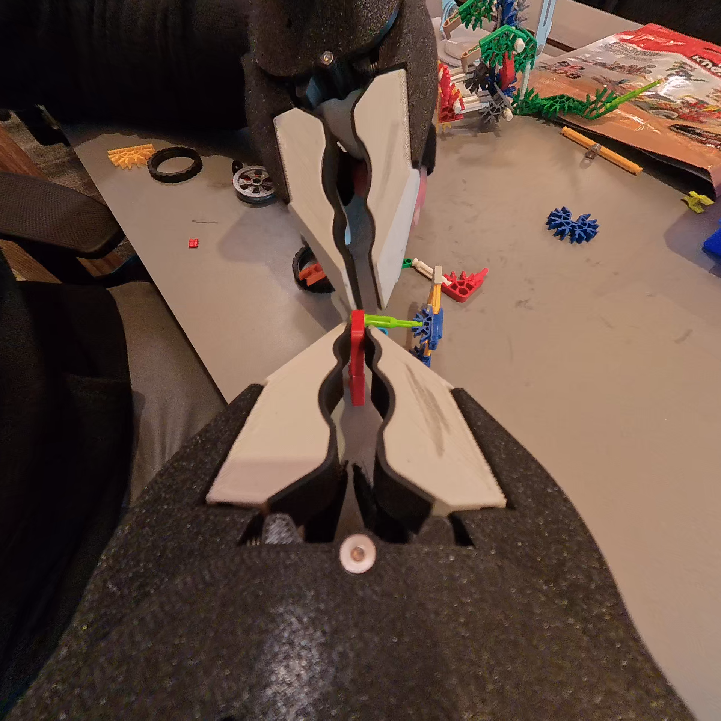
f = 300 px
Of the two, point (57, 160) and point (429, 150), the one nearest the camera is point (429, 150).
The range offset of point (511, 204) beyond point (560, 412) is 8.4 centimetres.
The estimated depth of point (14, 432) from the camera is 17.6 centimetres.
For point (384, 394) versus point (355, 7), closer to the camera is point (384, 394).
